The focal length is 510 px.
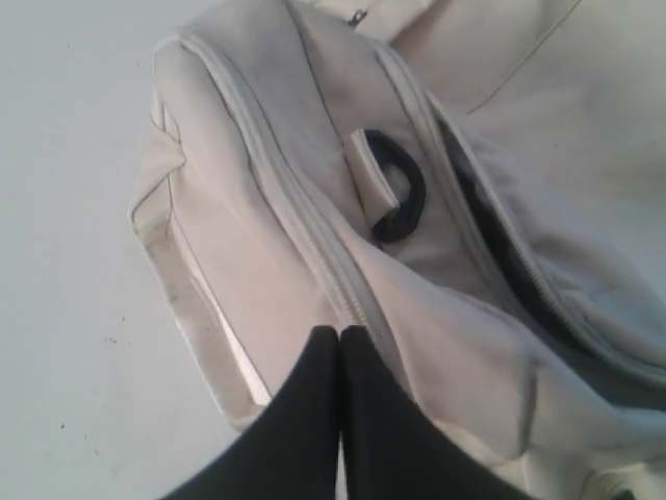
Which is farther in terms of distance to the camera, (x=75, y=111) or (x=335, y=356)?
(x=75, y=111)

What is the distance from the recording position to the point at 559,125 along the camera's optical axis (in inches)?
13.80

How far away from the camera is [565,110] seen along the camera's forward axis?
354 millimetres

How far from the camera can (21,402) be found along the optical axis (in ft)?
1.09

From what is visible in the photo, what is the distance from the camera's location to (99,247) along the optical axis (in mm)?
384

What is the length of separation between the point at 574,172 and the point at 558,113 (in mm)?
47

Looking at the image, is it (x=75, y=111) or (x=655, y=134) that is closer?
(x=655, y=134)

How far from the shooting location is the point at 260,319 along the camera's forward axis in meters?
0.29

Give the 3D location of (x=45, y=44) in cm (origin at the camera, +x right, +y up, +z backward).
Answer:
(-27.5, 17.5, -49.7)

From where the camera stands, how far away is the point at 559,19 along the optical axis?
0.37 meters

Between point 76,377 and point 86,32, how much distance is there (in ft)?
1.10

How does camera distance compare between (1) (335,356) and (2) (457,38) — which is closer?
(1) (335,356)

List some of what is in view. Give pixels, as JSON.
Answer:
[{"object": "black D-ring", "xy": [399, 198]}, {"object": "zipper", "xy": [312, 250]}]

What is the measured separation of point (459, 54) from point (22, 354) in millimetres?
366

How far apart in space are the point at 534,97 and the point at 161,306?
0.975 feet

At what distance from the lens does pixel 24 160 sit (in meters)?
0.43

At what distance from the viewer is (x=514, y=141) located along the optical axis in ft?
1.14

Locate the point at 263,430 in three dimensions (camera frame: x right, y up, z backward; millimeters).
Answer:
(-10, -30, -75)
